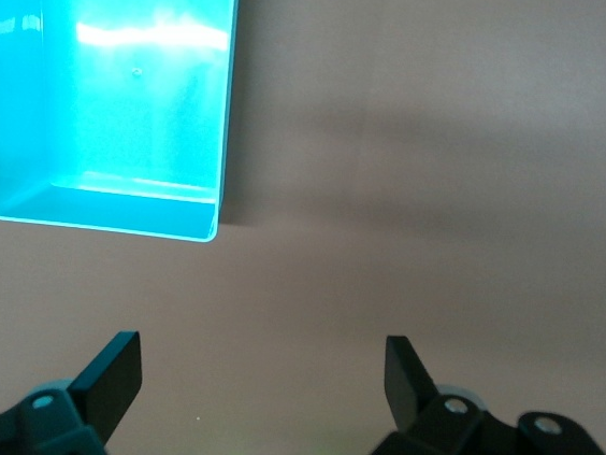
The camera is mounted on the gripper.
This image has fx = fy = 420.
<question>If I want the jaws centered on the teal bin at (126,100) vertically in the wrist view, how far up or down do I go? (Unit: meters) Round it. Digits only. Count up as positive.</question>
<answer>0.15</answer>
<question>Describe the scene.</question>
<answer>A bright blue, shiny plastic bin sits at the upper left on a plain beige-grey surface. Two black gripper fingers reach in from the bottom left and bottom right. The rest of the surface is mostly bare, with soft shadows and reflections.</answer>
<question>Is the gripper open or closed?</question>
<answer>The gripper is open.</answer>
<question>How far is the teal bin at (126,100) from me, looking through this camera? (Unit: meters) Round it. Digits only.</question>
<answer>0.50</answer>
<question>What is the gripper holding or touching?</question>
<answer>It isn't holding anything that can be seen.</answer>
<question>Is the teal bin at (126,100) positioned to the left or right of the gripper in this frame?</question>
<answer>left</answer>
